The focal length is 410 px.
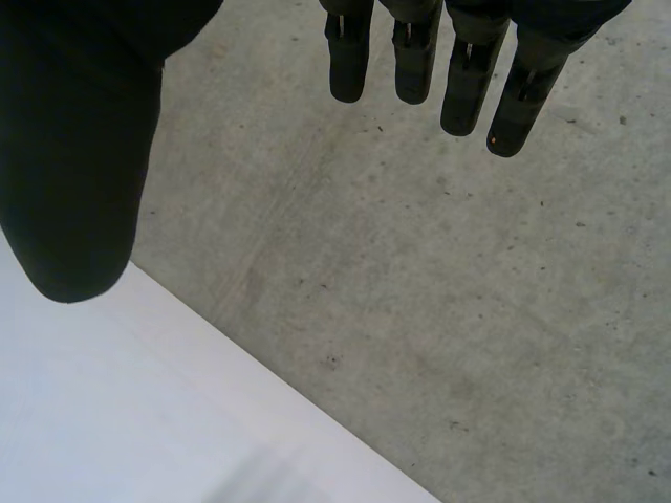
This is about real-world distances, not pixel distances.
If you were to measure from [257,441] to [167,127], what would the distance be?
567 millimetres

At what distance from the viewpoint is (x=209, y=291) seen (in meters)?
0.720

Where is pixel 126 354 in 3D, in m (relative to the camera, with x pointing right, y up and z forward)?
(-0.248, -0.128, 0.494)

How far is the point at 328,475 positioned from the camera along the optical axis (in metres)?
0.506

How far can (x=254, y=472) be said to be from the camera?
43.5cm

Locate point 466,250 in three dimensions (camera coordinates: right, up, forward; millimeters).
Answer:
(198, -4, 611)

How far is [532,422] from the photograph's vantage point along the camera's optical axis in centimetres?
57.8

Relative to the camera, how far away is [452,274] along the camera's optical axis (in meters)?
0.614

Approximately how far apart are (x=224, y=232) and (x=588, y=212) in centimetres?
56.2

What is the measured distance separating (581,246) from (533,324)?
4.99 inches

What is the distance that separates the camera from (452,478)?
0.604 metres

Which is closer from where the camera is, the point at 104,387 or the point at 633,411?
the point at 104,387

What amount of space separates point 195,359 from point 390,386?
29.1 cm

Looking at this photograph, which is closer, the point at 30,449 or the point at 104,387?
the point at 30,449

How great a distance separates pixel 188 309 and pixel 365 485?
400mm

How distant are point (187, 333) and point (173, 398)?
0.567 ft

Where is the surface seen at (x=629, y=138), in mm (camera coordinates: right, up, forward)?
(407, 150, 559)

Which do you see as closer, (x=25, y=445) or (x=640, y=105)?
(x=25, y=445)

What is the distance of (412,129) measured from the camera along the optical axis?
2.093ft

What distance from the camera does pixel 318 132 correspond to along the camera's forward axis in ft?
2.224

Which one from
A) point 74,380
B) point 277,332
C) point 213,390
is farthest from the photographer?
point 277,332

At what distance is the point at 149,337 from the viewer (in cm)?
55.8

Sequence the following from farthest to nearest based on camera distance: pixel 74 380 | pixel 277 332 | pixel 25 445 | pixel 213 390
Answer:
pixel 277 332, pixel 213 390, pixel 74 380, pixel 25 445
